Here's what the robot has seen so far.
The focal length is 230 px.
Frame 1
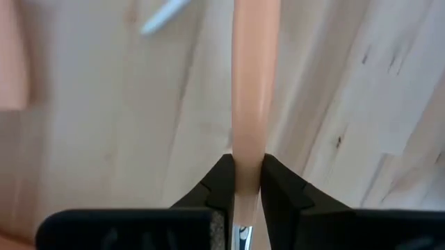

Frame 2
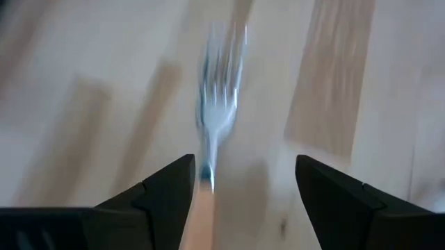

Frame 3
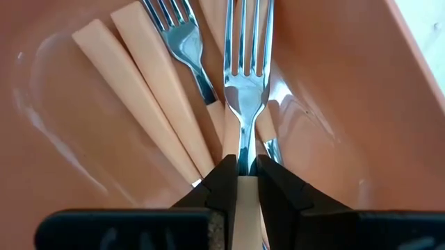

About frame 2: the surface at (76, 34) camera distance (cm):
14
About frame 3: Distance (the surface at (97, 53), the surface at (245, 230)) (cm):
12
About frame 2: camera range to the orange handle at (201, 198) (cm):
13
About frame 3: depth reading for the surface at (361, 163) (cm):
16
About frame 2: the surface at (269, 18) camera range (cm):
16
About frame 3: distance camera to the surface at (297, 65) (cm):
14
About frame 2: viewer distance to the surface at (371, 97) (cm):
16
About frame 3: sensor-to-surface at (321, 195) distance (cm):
7
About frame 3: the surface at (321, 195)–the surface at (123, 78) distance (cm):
12
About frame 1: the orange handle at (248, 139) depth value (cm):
9
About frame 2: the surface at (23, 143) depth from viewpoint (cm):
12
